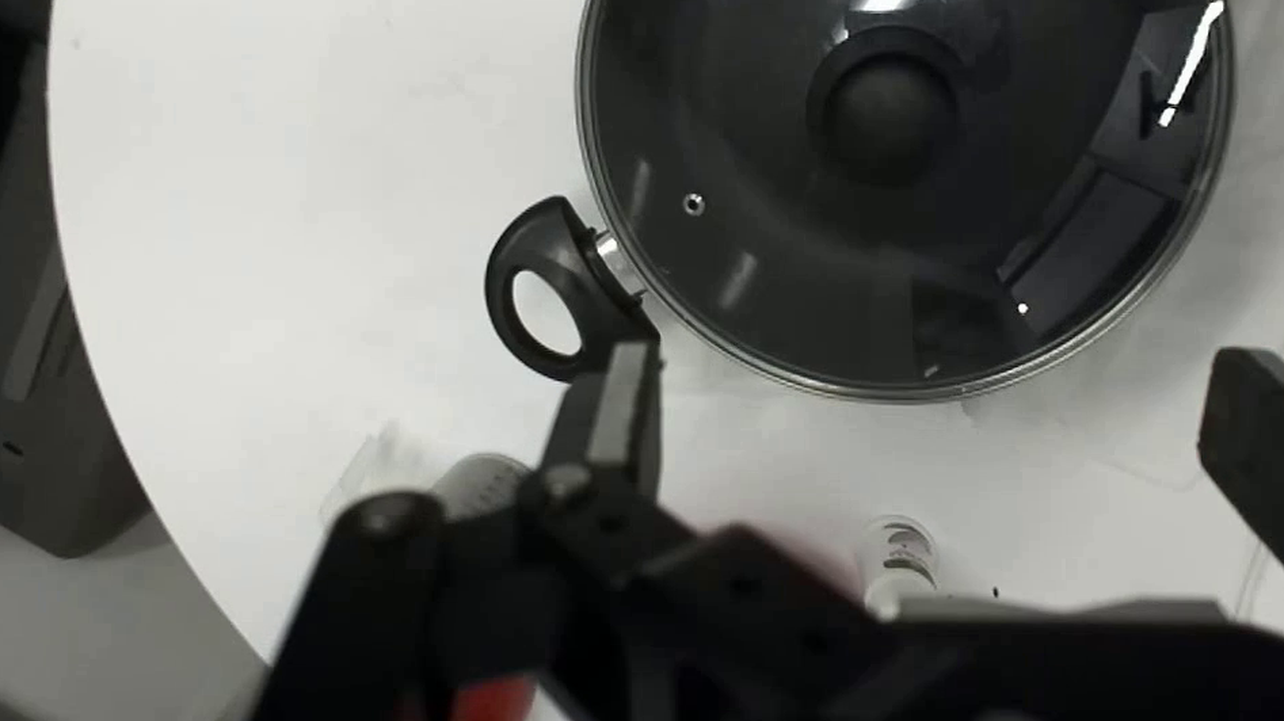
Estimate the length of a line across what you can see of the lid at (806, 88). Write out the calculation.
Actual size ≈ 25.2 cm
Edges: (580, 88), (1226, 88)
Size in the image = 1226 - 580 = 646 px
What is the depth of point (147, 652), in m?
1.05
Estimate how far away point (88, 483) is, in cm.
118.3
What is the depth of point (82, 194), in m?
0.59
